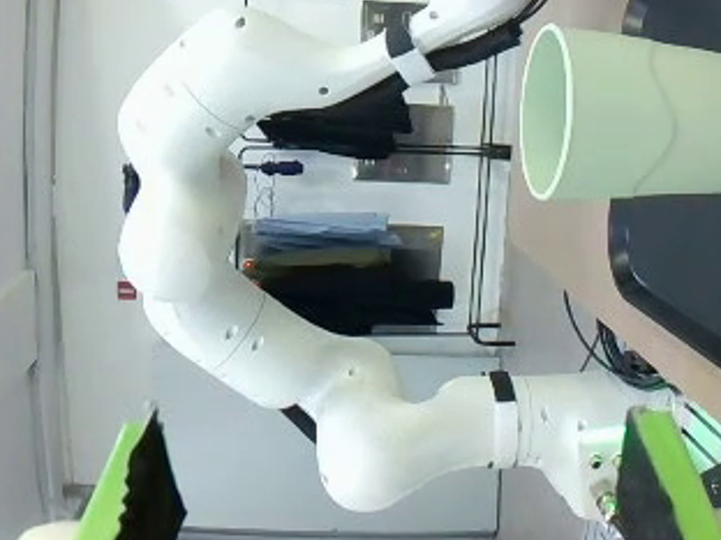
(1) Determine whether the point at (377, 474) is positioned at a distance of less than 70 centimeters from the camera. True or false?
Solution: false
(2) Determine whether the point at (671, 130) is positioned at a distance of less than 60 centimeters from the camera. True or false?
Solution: true
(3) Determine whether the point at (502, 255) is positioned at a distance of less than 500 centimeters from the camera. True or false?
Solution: true
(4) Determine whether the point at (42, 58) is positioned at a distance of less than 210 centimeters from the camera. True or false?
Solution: false
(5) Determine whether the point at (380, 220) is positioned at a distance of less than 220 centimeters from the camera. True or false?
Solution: false
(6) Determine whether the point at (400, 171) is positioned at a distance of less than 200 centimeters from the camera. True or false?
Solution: false
